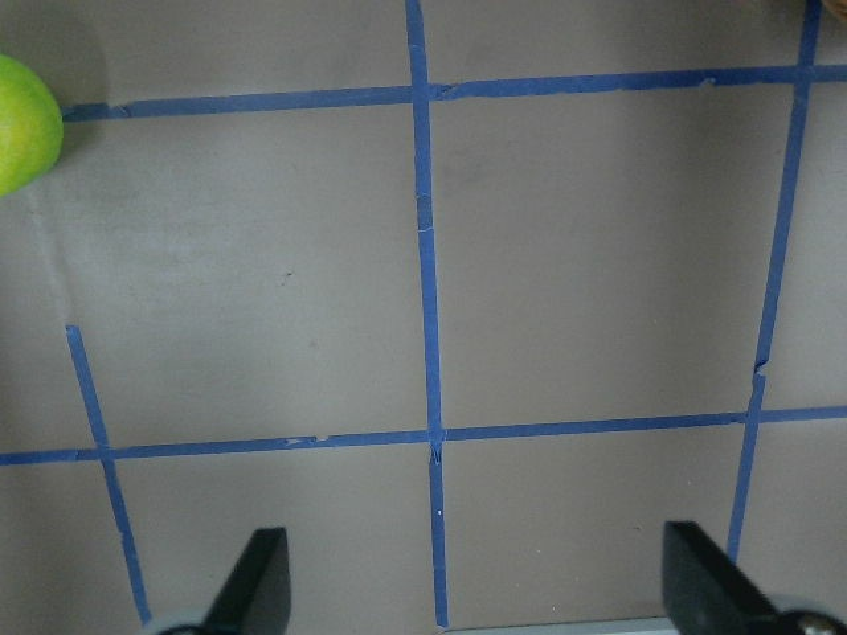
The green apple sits 32.3 cm from the gripper's fingertips.
